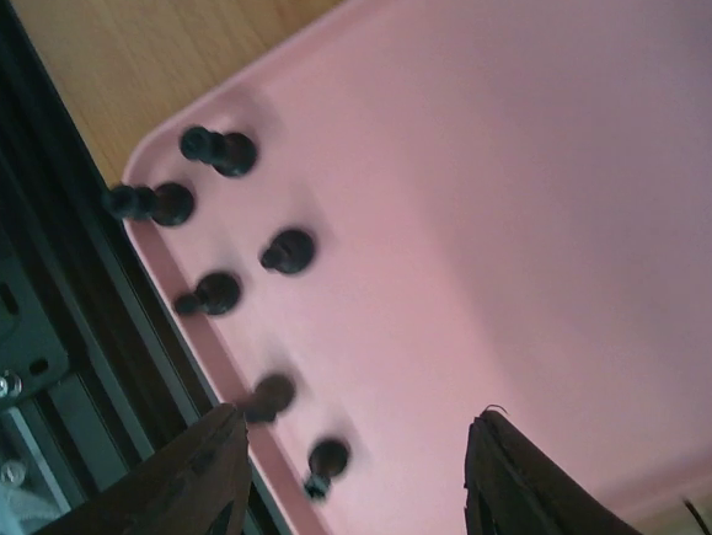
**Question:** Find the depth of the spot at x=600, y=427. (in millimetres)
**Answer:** 189 millimeters.

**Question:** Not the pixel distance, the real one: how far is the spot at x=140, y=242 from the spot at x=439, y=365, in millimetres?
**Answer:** 134 millimeters.

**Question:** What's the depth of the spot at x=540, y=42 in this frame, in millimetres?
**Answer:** 179 millimeters.

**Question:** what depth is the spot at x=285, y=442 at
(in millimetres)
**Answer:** 211 millimeters.

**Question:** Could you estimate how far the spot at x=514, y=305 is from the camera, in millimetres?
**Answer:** 190 millimeters.

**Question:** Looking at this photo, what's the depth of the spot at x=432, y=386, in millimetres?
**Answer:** 198 millimeters.

